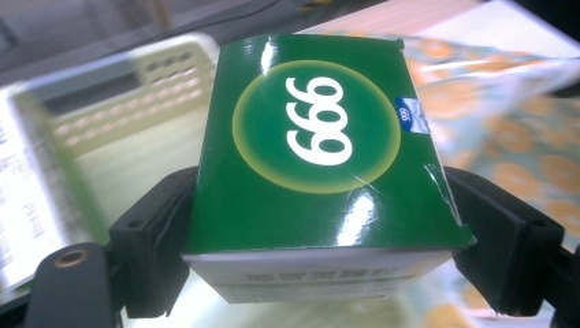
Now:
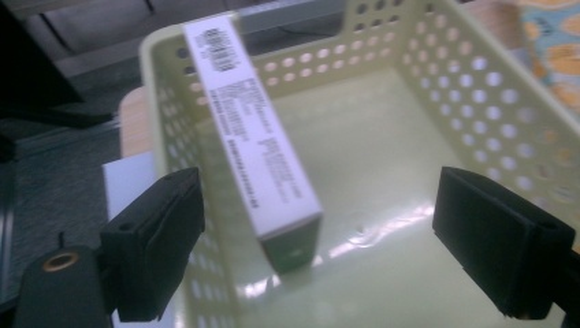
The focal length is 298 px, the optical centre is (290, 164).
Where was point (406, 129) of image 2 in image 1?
hidden
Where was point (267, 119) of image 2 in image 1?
[31, 186]
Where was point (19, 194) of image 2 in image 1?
out of view
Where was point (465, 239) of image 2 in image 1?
on the gripper
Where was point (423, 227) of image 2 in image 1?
hidden
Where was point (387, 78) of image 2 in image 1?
[202, 115]
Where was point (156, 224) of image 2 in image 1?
on the gripper
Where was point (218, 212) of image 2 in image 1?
hidden
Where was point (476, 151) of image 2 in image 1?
hidden
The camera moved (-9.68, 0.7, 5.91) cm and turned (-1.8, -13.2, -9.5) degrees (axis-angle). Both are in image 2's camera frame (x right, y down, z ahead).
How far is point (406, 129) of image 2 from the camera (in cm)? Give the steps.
Same point in image 1: hidden, so can't triangulate
Depth by eye ~ 24.3 cm
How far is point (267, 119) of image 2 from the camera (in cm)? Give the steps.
Same point in image 1: (31, 186)
Lens distortion: small
With the camera's turn undone = (31, 186) rotated by (1.8, 13.2, 9.5) degrees = (133, 143)
Parallax in x = 133 - 267 = -134 px
Pixels from centre = 133 - 290 = -157 px
Depth = (focal length * move right - pixels from centre * move ahead) / parallax = (298 * (-9.68) - (-157) * 5.91) / (-134) = (-2884.64 - (-927.87)) / (-134) = -1956.77 / (-134) = 14.6 cm
